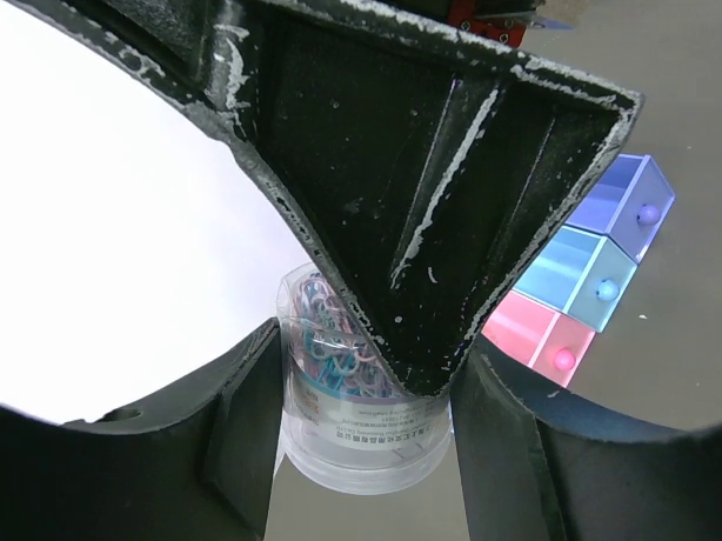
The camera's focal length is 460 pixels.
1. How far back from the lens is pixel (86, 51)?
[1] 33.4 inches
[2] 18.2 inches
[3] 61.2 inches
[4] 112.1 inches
[2] 18.2 inches
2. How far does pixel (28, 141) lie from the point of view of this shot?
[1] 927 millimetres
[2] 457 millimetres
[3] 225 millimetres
[2] 457 millimetres
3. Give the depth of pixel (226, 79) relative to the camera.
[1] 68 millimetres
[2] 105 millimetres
[1] 68 millimetres
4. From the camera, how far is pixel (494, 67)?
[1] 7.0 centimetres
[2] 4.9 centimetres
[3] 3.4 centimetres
[1] 7.0 centimetres
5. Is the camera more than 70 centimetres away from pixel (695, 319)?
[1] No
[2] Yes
[1] No
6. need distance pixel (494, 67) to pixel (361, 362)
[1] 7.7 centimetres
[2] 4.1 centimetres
[1] 7.7 centimetres
